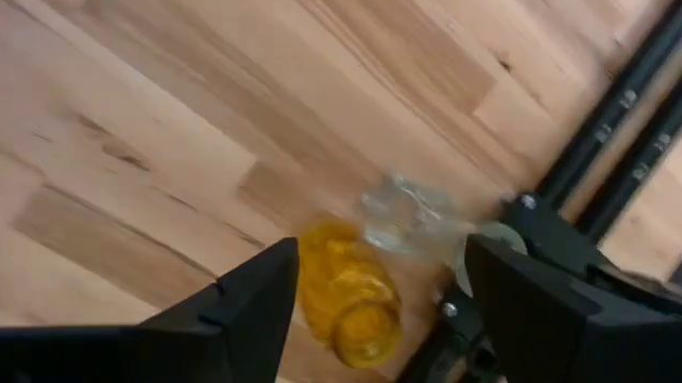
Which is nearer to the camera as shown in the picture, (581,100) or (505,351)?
(505,351)

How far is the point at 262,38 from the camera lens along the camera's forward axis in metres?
0.247

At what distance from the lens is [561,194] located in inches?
11.54

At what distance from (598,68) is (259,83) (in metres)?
0.290

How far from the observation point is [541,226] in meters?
0.280

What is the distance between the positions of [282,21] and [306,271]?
178 millimetres

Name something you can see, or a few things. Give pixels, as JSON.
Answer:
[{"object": "yellow vase", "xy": [349, 293]}]

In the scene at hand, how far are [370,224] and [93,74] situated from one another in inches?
8.59

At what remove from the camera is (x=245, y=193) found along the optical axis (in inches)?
10.22

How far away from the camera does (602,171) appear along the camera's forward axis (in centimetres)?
30.4

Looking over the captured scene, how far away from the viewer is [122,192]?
24.4 cm

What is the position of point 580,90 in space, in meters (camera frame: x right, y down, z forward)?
(0.210, -0.089, 0.299)

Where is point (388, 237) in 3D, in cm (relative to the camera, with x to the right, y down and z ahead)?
(3.8, 3.7, 28.5)

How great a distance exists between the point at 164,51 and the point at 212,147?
70 millimetres

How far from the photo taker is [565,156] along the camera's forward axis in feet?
0.982

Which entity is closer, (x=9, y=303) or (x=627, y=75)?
(x=9, y=303)

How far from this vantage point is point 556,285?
0.070m

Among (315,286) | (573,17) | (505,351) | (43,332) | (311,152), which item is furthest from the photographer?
(573,17)
